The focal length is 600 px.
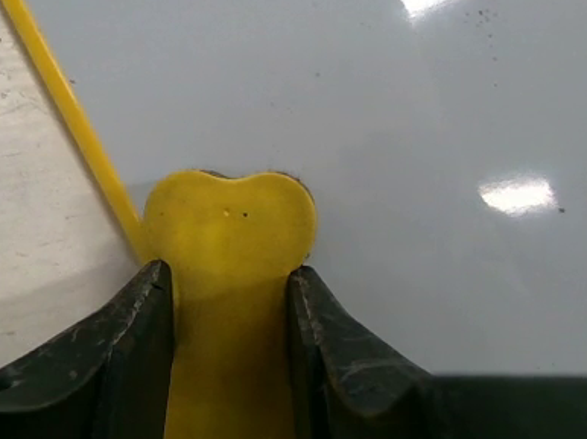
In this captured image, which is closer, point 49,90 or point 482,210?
point 49,90

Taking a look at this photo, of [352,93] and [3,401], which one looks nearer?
[3,401]

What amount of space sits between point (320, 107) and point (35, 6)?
98 millimetres

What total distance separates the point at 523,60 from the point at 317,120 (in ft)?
0.350

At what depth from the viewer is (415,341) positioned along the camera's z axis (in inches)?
7.98

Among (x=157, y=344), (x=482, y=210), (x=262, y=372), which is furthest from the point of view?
(x=482, y=210)

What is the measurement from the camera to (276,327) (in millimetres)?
135

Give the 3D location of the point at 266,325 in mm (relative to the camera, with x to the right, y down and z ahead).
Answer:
(-6, 24, 135)

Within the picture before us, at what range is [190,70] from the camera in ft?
0.622

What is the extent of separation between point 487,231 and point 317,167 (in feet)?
0.252

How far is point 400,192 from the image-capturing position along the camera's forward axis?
218mm

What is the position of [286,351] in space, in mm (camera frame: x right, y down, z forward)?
(-2, 30, 135)

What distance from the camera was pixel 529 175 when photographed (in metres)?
0.248

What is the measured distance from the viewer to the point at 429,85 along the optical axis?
242 mm

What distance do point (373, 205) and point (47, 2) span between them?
123 mm

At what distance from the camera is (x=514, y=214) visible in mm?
243

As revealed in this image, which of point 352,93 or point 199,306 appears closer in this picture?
point 199,306

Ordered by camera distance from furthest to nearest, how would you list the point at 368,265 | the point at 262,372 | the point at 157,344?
1. the point at 368,265
2. the point at 262,372
3. the point at 157,344

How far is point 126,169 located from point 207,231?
0.049 meters

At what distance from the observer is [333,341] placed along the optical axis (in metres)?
0.095

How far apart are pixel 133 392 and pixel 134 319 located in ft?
0.052

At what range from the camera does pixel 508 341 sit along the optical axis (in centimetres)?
22.5

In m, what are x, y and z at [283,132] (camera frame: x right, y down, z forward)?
(-0.003, -0.029, 0.201)
